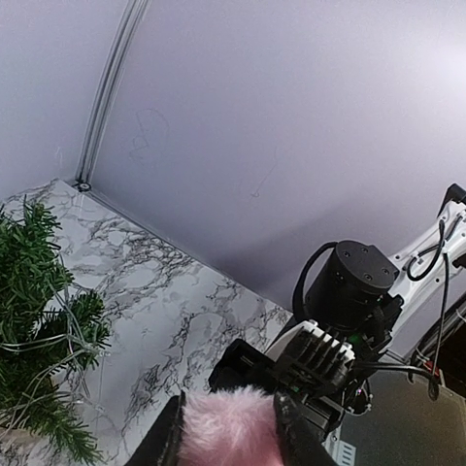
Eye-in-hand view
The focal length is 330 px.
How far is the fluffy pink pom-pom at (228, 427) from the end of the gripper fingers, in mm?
20

